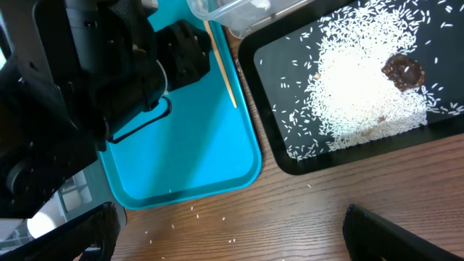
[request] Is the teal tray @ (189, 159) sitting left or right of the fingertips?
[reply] Should be left.
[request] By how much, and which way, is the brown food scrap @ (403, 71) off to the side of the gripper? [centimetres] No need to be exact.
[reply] 19 cm right, more or less.
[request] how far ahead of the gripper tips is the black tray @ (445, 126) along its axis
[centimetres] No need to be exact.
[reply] Roughly 16 cm ahead of the tips.
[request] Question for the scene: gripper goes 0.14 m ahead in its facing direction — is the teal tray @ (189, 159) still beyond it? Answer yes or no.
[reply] yes
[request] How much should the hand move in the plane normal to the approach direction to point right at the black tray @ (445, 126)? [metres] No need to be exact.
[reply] It's 0.24 m right and 0.03 m down.
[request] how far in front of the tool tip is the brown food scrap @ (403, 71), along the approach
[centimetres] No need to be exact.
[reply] 19 cm from the fingertips.
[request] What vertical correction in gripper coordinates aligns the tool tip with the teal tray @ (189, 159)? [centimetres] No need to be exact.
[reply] Shift 14 cm down.
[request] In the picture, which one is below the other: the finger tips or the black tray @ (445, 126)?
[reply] In the picture, the finger tips are below the black tray @ (445, 126).
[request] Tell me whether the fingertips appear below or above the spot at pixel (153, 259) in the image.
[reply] In the image, the fingertips are above the spot at pixel (153, 259).
